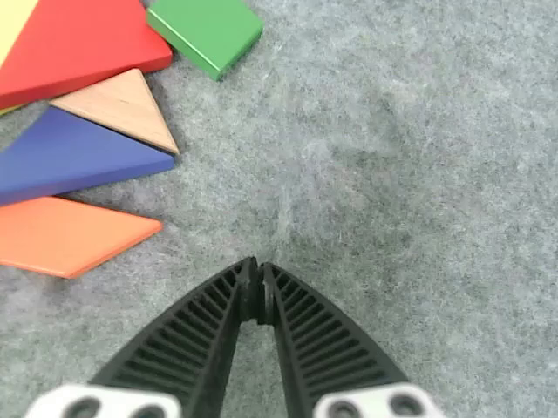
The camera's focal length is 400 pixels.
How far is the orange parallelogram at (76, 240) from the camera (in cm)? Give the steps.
Actual span ≈ 2.5 cm
Edges: (68, 278), (84, 204)
Apparent span = √((84 − 68)² + (278 − 204)²) = 76 px
Depth = focal length × actual span ÷ apparent span = 400 × 2.5 ÷ 76 = 13.2 cm
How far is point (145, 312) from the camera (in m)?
0.138
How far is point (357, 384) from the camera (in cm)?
8.0
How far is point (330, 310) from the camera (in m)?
0.101
